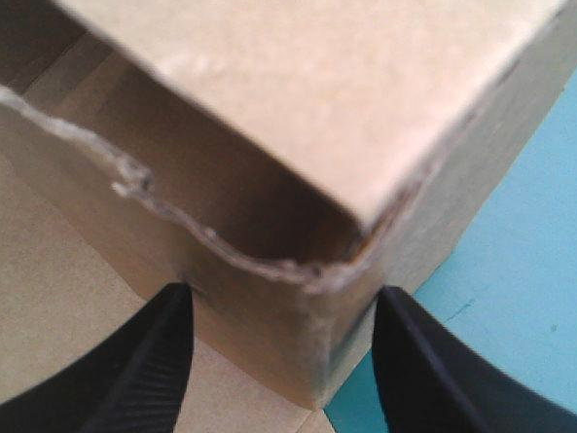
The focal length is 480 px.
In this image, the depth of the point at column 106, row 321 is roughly 26.0 cm.
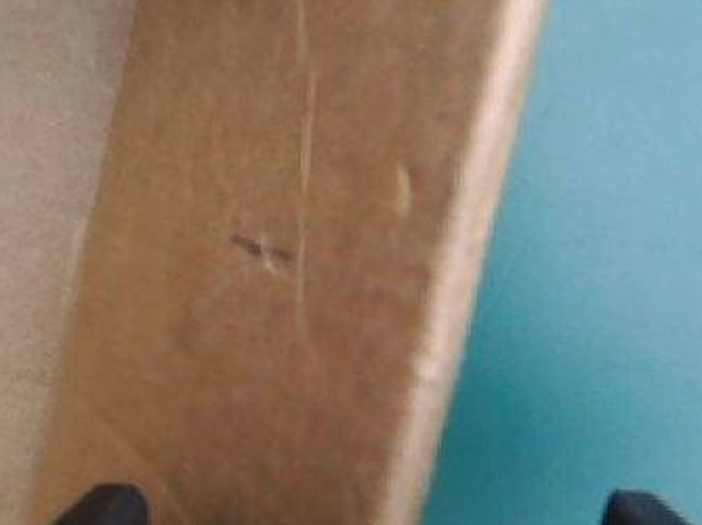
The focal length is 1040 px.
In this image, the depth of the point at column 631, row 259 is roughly 19.2 cm.
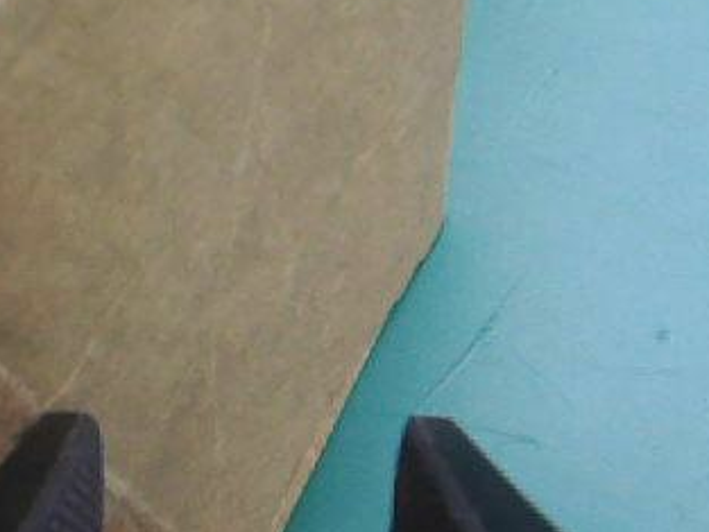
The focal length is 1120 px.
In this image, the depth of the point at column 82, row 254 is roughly 11.2 cm.
